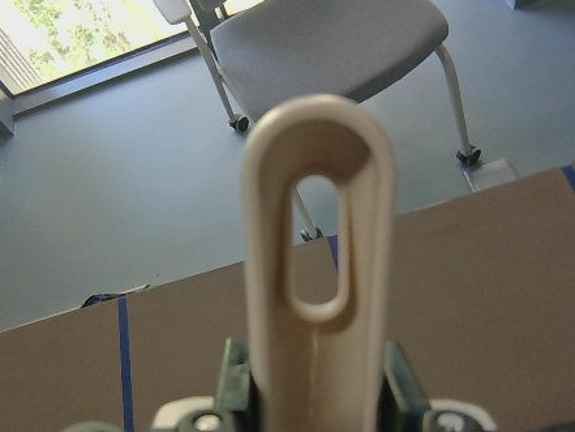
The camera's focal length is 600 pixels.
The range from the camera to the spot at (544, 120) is one hundred fifty-nine centimetres.
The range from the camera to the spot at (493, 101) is one hundred sixty-eight centimetres.
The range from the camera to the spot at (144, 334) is sixty-one centimetres.
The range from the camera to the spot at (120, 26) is two hundred eight centimetres.
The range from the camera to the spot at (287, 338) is fourteen centimetres.
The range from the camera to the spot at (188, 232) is one hundred sixty-three centimetres.
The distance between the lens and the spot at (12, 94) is two hundred nineteen centimetres.
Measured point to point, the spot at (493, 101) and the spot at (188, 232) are ninety centimetres apart.
